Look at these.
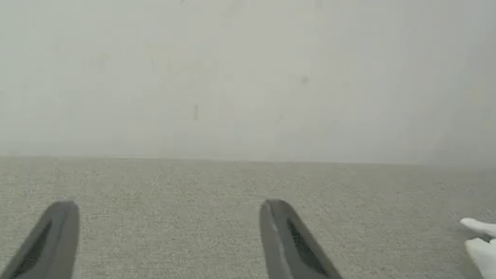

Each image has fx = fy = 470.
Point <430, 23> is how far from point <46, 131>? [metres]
About 0.463 meters.
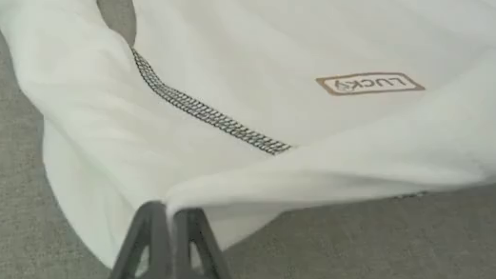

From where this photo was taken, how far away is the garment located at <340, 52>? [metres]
About 0.251 meters.
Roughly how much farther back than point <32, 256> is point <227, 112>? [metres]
About 0.043 meters.
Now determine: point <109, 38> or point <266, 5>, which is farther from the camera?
Point <266, 5>.
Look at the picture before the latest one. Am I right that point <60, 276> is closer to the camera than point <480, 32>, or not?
Yes.
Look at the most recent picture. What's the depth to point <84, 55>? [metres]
About 0.198 meters.
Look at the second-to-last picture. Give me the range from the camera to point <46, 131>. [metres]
About 0.506 meters.
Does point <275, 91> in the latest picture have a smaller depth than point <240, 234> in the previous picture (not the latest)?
Yes.
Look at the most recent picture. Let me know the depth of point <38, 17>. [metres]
About 0.216 meters.
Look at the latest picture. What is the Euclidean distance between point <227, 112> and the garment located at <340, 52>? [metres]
About 0.085 meters.
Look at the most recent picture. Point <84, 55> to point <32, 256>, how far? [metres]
About 0.089 meters.
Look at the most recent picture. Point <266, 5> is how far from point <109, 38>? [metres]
About 0.109 meters.
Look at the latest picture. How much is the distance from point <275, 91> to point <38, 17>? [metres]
About 0.119 meters.
